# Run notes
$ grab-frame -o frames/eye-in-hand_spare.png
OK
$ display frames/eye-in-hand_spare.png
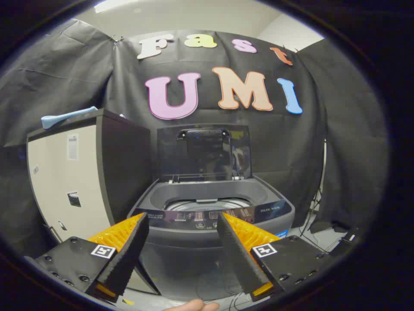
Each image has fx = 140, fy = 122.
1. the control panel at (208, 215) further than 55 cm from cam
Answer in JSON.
{"estimate": false}
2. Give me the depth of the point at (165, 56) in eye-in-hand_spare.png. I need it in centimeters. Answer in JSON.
{"estimate_cm": 65.4}
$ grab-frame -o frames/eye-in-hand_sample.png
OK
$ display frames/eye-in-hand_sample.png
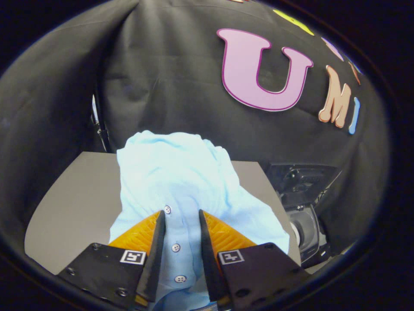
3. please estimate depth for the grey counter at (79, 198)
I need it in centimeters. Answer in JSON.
{"estimate_cm": 14.6}
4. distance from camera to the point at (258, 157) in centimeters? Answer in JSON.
{"estimate_cm": 54.1}
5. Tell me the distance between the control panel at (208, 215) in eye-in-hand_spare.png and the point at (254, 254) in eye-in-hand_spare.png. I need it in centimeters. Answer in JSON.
{"estimate_cm": 21.5}
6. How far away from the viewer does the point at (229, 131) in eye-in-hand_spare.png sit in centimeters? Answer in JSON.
{"estimate_cm": 51.5}
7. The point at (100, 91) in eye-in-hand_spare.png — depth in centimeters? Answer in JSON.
{"estimate_cm": 60.0}
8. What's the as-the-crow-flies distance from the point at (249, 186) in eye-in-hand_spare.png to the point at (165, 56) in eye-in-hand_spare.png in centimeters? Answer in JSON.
{"estimate_cm": 94.2}
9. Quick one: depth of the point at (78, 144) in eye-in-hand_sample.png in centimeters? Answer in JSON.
{"estimate_cm": 25.9}
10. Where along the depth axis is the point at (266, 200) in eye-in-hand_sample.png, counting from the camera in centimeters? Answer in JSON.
{"estimate_cm": 20.3}
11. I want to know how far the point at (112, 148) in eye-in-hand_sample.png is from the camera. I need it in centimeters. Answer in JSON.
{"estimate_cm": 42.1}
